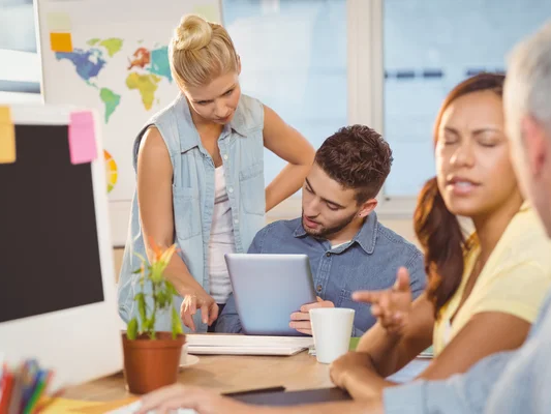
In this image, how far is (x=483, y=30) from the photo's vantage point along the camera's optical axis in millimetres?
3746

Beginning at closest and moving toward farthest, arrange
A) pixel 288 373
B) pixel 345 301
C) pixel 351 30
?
pixel 288 373 → pixel 345 301 → pixel 351 30

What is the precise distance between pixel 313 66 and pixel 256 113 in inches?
49.3

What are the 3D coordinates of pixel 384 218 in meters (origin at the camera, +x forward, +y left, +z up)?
(3.84, -0.50, -0.05)

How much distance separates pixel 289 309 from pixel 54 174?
842 mm

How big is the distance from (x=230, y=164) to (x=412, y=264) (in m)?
0.66

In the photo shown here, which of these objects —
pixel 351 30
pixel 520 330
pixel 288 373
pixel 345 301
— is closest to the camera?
pixel 520 330

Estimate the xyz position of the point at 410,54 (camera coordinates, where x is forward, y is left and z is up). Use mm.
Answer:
(3847, -623, 701)

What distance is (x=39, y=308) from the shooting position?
1.27 m

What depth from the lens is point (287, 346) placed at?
6.00ft

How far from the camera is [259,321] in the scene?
2.03 metres

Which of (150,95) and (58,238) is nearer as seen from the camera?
(58,238)

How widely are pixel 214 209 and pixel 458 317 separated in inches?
54.2

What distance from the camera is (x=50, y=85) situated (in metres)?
3.87

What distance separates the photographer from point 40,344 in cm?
126

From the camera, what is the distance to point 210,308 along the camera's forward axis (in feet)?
7.12

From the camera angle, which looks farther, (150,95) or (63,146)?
(150,95)

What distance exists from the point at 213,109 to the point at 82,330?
3.90 feet

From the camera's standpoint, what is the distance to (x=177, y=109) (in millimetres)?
2550

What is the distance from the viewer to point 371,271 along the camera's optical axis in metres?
2.32

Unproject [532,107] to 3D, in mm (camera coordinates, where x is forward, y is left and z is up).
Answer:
(759, -234, 91)

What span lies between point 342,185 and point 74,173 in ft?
3.60

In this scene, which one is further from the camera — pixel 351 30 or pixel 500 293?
pixel 351 30
